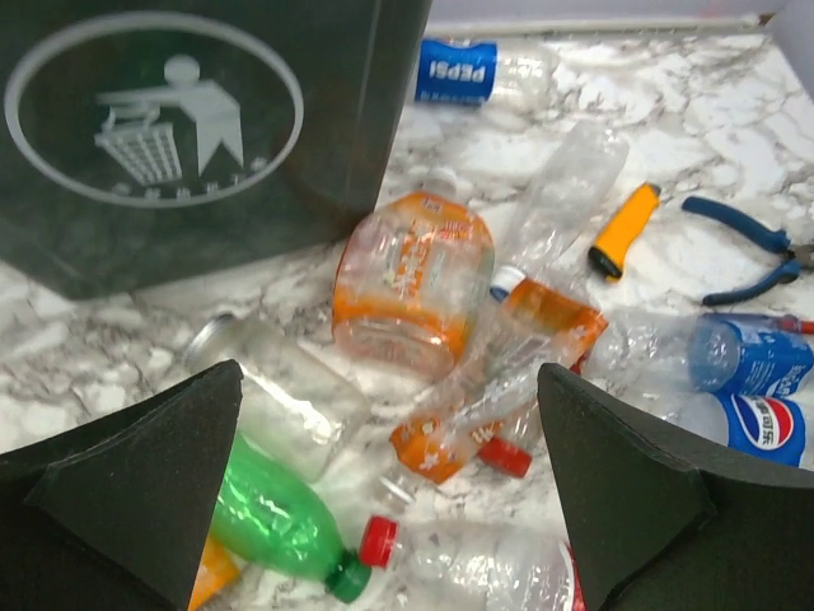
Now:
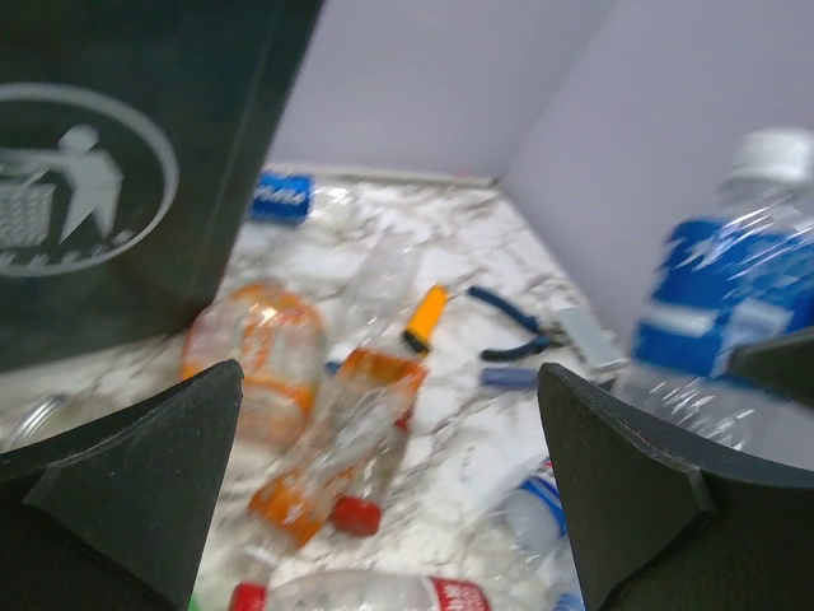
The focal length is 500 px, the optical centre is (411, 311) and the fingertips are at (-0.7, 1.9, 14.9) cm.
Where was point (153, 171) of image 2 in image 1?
[274, 87]
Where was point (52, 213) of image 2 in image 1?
[178, 150]
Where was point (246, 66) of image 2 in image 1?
out of view
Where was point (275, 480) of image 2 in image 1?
[415, 421]
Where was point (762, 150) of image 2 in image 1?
out of view
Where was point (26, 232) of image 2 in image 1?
[162, 169]
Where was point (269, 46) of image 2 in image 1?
out of view
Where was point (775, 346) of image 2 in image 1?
out of view
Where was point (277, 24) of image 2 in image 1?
out of view
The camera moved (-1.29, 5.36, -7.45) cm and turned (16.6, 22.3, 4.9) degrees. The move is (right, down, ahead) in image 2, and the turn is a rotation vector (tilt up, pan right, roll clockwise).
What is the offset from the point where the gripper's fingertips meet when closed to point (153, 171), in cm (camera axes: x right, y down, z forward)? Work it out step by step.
Match in image 1: (274, 87)
Lens distortion: small
With the camera's turn undone = (274, 87) rotated by (-16.6, -22.3, -4.9) degrees = (34, 241)
Parallax in x = 34 - 153 = -119 px
Pixels from centre = 34 - 411 = -377 px
Depth = (focal length * move right - pixels from centre * move ahead) / parallax = (500 * (-1.29) - (-377) * (-7.45)) / (-119) = (-645 - 2808.65) / (-119) = -3453.65 / (-119) = 29.0 cm
Right of the camera: about -15.1 cm
Down from the camera: about -8.3 cm
From the fingertips = (right, down, depth) - fingertips = (-15.1, -8.3, 29.0) - (-0.7, 1.9, 14.9) = (-14.4, -10.2, 14.1) cm
If I closed now, would that point be between the fingertips? no
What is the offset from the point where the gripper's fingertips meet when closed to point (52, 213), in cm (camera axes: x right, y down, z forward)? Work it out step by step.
Match in image 1: (178, 150)
Lens distortion: small
With the camera's turn undone = (178, 150) rotated by (-16.6, -22.3, -4.9) degrees = (-118, 311)
Parallax in x = -118 - 52 = -170 px
Pixels from centre = -118 - 411 = -529 px
Depth = (focal length * move right - pixels from centre * move ahead) / parallax = (500 * (-1.29) - (-529) * (-7.45)) / (-170) = (-645 - 3941.05) / (-170) = -4586.05 / (-170) = 27.0 cm
Right of the camera: about -19.7 cm
Down from the camera: about -5.4 cm
From the fingertips = (right, down, depth) - fingertips = (-19.7, -5.4, 27.0) - (-0.7, 1.9, 14.9) = (-19.0, -7.3, 12.1) cm
If I closed now, would that point be between the fingertips? no
